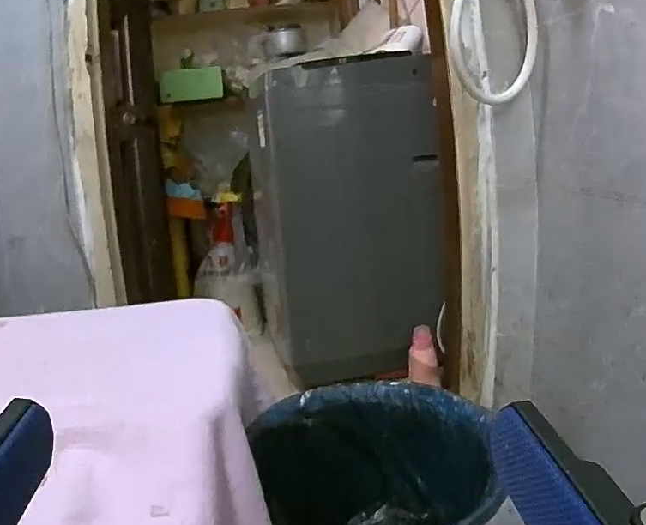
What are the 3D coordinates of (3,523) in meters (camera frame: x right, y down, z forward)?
(-0.056, 0.048, 0.074)

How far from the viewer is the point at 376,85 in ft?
4.16

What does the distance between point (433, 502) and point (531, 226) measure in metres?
0.60

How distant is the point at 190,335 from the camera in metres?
0.50

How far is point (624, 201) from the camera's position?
2.293 feet

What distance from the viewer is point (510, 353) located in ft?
3.38

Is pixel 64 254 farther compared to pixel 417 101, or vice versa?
pixel 417 101

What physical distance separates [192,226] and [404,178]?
0.86m

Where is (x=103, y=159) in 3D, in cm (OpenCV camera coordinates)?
(-39.0, -18.4, 87.4)

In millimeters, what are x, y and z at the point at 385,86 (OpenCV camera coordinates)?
(164, -441, 1272)

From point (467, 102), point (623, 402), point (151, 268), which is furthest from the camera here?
point (151, 268)

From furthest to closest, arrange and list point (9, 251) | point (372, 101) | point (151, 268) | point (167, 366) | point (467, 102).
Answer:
point (151, 268), point (372, 101), point (467, 102), point (9, 251), point (167, 366)

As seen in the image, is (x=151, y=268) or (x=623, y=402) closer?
(x=623, y=402)

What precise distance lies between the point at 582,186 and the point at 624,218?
119 mm

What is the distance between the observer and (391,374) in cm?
142.5

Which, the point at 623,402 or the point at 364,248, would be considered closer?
the point at 623,402

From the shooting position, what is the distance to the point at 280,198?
1.27 meters

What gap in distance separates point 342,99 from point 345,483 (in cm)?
93.2

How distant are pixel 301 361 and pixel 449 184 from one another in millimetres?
612

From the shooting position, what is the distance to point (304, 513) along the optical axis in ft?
1.92

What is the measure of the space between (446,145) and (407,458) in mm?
657

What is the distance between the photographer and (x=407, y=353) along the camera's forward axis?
1415mm

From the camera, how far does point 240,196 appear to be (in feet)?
6.18
